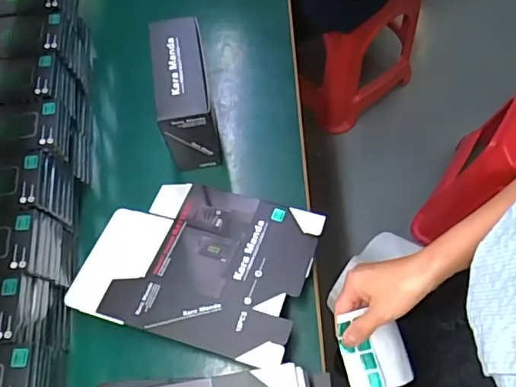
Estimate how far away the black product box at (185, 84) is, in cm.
74.0
